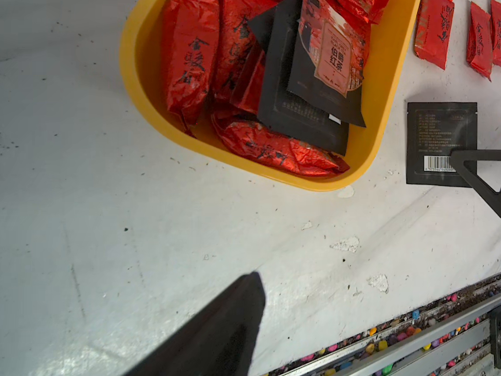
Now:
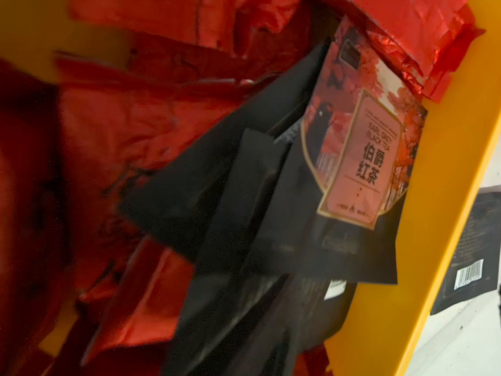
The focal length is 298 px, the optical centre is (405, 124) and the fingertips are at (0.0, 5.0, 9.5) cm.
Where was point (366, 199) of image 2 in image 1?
[338, 78]
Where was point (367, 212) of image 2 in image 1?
[340, 86]
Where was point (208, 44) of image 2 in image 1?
out of view
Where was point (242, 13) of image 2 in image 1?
out of view
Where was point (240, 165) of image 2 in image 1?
[275, 31]
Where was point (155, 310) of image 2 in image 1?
[253, 93]
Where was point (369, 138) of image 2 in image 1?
[333, 44]
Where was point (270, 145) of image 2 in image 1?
[287, 30]
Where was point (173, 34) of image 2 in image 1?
out of view
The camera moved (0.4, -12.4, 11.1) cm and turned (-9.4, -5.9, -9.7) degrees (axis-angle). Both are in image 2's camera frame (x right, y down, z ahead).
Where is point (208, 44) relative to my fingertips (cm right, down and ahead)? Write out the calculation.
Same point in image 1: out of view, so can't triangulate
Depth: about 8.4 cm
Right of the camera: about -5.6 cm
Down from the camera: about -2.1 cm
From the fingertips = (right, down, depth) - fingertips = (-5.6, -2.1, 8.4) - (0.0, 5.0, 9.5) = (-5.6, -7.1, -1.1) cm
Would closing now pinch that exact spot? no
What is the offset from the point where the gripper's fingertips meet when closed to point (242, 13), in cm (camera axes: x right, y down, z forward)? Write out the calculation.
Same point in image 1: out of view, so can't triangulate
Depth: about 8.2 cm
Right of the camera: about -4.5 cm
Down from the camera: about -2.9 cm
From the fingertips = (right, down, depth) - fingertips = (-4.5, -2.9, 8.2) - (0.0, 5.0, 9.5) = (-4.5, -7.9, -1.3) cm
Would closing now pinch that exact spot? no
